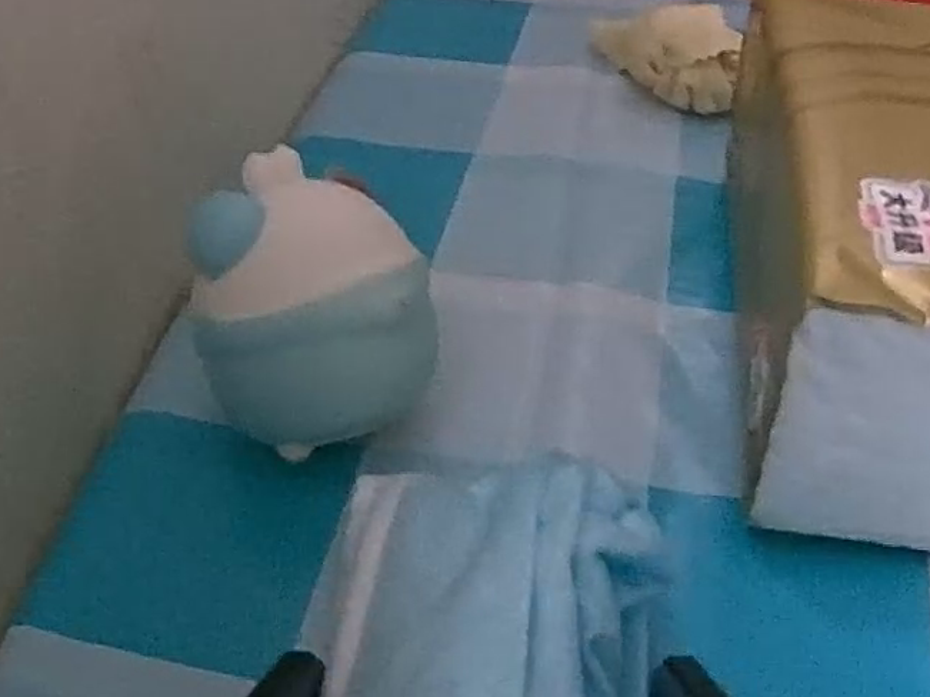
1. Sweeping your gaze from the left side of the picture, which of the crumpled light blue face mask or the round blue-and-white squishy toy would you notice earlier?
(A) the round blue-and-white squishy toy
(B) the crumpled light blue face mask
A
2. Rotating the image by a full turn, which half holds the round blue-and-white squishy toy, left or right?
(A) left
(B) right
A
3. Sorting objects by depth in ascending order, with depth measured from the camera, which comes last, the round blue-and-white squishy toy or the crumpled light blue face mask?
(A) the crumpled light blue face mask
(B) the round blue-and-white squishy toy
B
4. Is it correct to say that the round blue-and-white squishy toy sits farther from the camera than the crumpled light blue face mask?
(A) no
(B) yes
B
